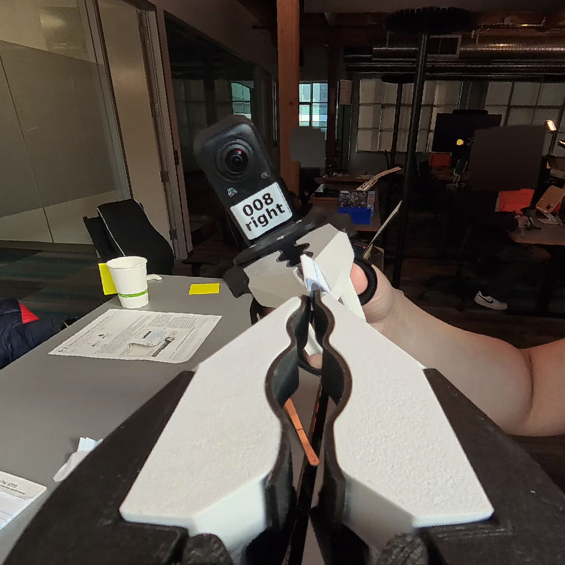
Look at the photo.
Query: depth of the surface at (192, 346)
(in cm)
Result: 81.1 centimetres.
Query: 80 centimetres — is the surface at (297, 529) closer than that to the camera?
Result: Yes.
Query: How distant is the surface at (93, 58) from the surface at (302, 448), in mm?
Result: 3699 millimetres.
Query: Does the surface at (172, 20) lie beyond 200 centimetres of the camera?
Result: Yes.
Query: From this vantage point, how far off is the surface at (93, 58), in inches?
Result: 132.4 inches.
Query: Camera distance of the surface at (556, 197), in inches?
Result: 138.2 inches.
